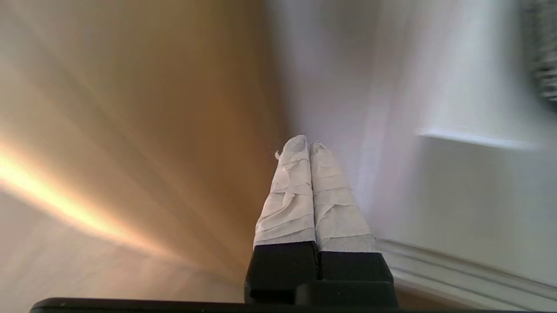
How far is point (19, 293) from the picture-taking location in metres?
0.903

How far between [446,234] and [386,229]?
0.158 meters

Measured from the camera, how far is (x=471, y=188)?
817 millimetres

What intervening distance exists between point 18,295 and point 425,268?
1234 millimetres

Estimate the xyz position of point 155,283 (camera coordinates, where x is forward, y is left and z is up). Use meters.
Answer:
(0.853, 0.374, -0.371)

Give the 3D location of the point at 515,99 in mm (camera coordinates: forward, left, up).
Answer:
(418, -352, 92)

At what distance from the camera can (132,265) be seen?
2.951 feet

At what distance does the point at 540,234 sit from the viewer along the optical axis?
0.740 meters

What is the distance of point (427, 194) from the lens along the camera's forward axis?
2.728ft

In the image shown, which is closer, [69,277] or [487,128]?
[487,128]

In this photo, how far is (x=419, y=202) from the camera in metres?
0.826

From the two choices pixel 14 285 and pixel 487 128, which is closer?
pixel 487 128

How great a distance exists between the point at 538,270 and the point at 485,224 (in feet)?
0.466

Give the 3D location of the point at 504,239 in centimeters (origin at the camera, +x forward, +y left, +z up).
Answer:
(74.6, -59.9, -20.9)

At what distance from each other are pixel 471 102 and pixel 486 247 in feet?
1.661

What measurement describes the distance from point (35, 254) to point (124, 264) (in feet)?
1.154

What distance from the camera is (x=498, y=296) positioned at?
68.9 cm

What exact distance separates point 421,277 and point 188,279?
653 mm

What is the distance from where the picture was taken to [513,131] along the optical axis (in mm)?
402

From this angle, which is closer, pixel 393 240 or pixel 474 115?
pixel 474 115

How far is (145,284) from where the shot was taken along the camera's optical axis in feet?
2.809
